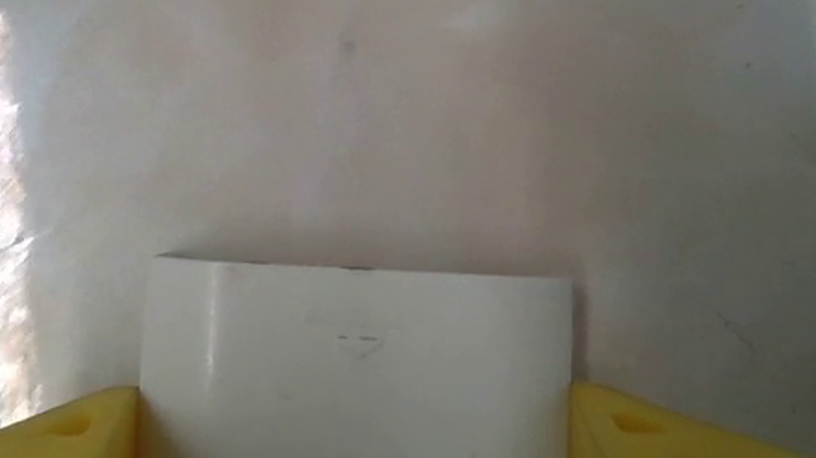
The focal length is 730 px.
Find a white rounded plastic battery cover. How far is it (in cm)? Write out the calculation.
Location: (350, 416)
Edges: (150, 406), (566, 428)
Size in pixels = sqrt((566 - 150)^2 + (428 - 406)^2) = 417 px
Actual size ≈ 4.9 cm
Depth = focal length * actual size / size in pixels = 730 * 4.9 / 417 = 8.6 cm
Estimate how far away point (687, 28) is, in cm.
10.4
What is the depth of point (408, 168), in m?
0.101
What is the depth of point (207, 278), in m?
0.092
